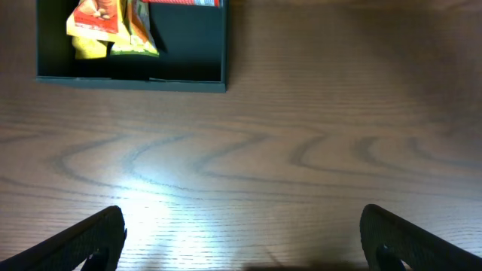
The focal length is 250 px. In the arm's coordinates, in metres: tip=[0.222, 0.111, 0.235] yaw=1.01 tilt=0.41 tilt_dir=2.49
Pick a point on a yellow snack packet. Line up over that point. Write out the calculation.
Yellow snack packet: at (96, 19)
Where the gripper would land: (233, 155)
Error right in the picture ≈ -0.152 m
Error up in the picture ≈ 0.159 m
Picture right, in the arm's axes = (cos(yaw), sin(yaw)) = (cos(1.01), sin(1.01)) = (0.532, 0.847)
Picture up, in the arm's axes = (-sin(yaw), cos(yaw)) = (-0.847, 0.532)
Move = error right × picture right + error up × picture up = -0.152 × (0.532, 0.847) + 0.159 × (-0.847, 0.532) = (-0.216, -0.044) m
New position = tip + move = (0.222, 0.111) + (-0.216, -0.044) = (0.006, 0.067) m
Length of the move = √((-0.216)² + (-0.044)²) = 0.220 m
Lined up already (within 0.02 m)? 0.220 ≥ 0.02, so no
